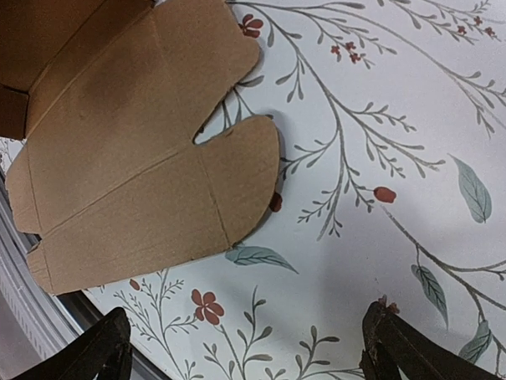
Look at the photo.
Right or left: which direction should I push the paper box near (134,163) to close its gap with the photo's centre line?
right

If the gripper visits the rail near (7,255) and then comes home, is the homeward part of the trip rightward as seen from the wrist camera?
yes

